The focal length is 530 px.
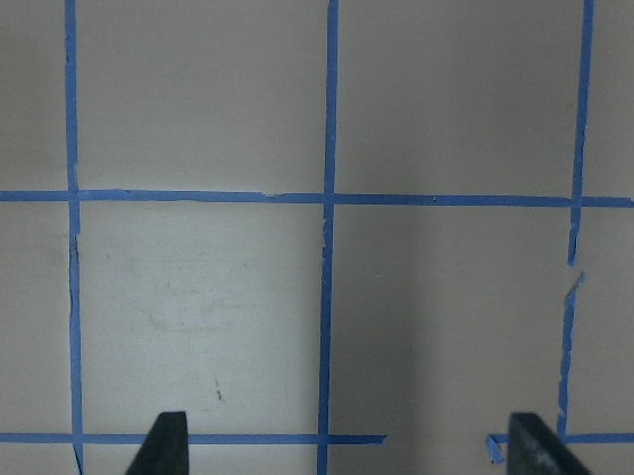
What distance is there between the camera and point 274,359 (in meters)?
0.514

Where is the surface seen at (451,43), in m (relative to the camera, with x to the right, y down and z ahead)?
(0.126, -0.182, 0.497)

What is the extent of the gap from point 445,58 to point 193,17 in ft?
0.778

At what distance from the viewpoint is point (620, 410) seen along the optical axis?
0.540 meters

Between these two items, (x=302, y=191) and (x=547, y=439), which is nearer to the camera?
(x=547, y=439)

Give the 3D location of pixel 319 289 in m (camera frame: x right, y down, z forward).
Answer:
(0.003, 0.050, 0.510)

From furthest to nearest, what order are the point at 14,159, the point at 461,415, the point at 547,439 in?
the point at 461,415 > the point at 14,159 > the point at 547,439

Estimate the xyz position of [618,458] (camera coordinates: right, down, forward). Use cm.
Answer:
(30.8, 22.6, 54.5)

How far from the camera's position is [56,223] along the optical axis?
489 millimetres

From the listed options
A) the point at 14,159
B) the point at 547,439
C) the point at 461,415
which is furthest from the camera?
the point at 461,415

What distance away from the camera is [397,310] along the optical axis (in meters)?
0.517

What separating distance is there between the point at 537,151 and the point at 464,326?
18.3cm

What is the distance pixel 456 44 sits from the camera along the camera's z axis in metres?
0.497

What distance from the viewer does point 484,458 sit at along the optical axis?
0.536m

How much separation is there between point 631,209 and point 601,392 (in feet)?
0.607

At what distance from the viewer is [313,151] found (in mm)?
498

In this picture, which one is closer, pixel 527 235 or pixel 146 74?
pixel 146 74

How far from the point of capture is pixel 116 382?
1.661 feet

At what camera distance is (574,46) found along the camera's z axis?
1.653 feet

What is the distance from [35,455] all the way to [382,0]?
0.548m

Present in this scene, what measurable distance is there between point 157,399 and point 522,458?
1.442ft

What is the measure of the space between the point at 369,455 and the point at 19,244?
0.396 meters
